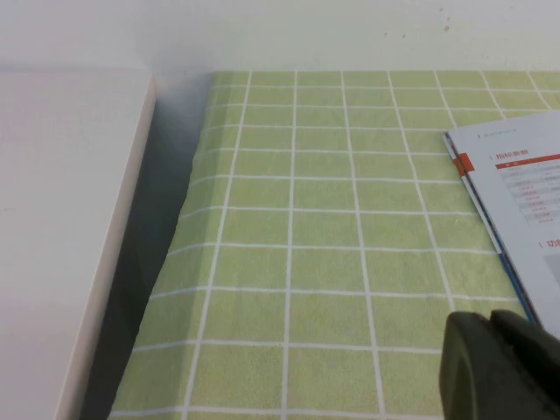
<question>From pixel (498, 383), how far is the white box at pixel (52, 219), in millimetres? No need to be exact. Format: JSON</question>
<answer>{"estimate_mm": 368}</answer>
<question>How far does the camera sit from pixel (260, 80), in millimetres? No need to be exact. Format: JSON</question>
<answer>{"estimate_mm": 562}</answer>
<question>What is the depth value of pixel (50, 255), in millimetres? No need to be exact. Format: JSON</question>
<answer>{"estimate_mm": 358}</answer>
<question>Calculate the distance from pixel (260, 80) to pixel (329, 275). Use millimetres. No need to be exact. Format: JSON</question>
<answer>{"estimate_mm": 292}</answer>
<question>Please estimate how far pixel (125, 23) lies from pixel (73, 295). Use millimetres. No need to be exact. Format: JSON</question>
<answer>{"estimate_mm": 332}</answer>
